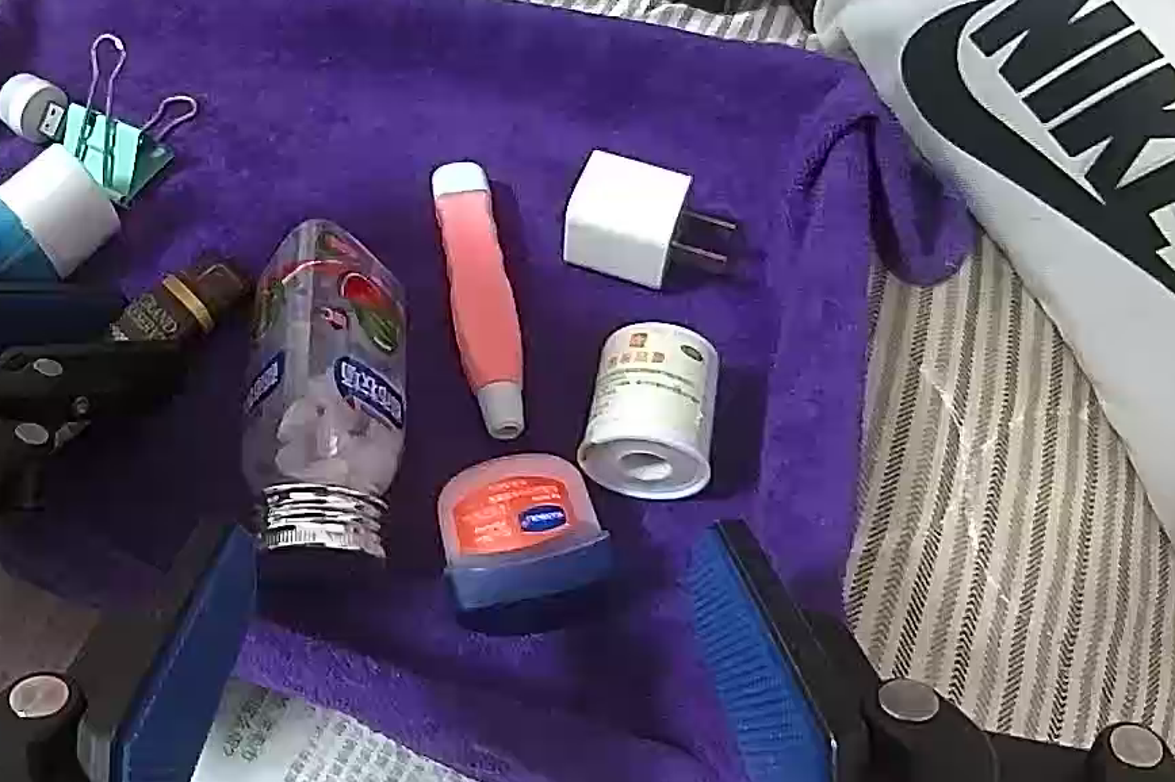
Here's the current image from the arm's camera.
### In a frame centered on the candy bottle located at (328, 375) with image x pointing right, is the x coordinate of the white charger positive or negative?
positive

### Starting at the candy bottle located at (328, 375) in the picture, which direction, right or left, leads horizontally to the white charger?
right

